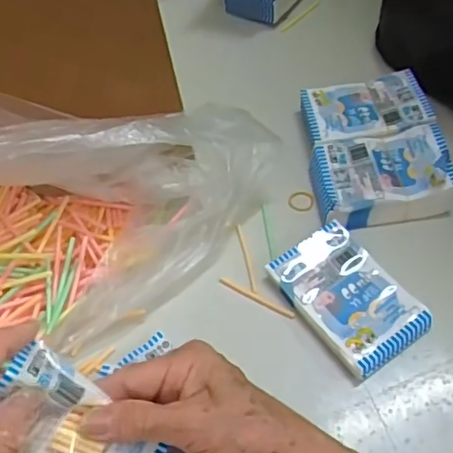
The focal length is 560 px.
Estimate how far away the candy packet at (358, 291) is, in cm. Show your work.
Edge pixels: (301, 241), (401, 353)
Actual span ≈ 11.0 cm
Span in the image = √((401 − 301)² + (353 − 241)²) = 150 px
Distance from the camera = focal length × actual span / span in the image = 560 × 11.0 / 150 = 41.1 cm
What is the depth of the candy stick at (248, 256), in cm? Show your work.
Edge pixels: (239, 226), (255, 293)
Actual span ≈ 5.5 cm
Span in the image = √((255 − 239)² + (293 − 226)²) = 69 px
Distance from the camera = focal length × actual span / span in the image = 560 × 5.5 / 69 = 44.6 cm
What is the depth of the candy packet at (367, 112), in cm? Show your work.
Edge pixels: (303, 124), (429, 99)
Actual span ≈ 11.6 cm
Span in the image = √((429 − 303)² + (124 − 99)²) = 128 px
Distance from the camera = focal length × actual span / span in the image = 560 × 11.6 / 128 = 50.8 cm
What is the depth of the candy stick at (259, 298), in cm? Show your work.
Edge pixels: (219, 279), (294, 317)
Actual span ≈ 6.4 cm
Span in the image = √((294 − 219)² + (317 − 279)²) = 84 px
Distance from the camera = focal length × actual span / span in the image = 560 × 6.4 / 84 = 42.7 cm
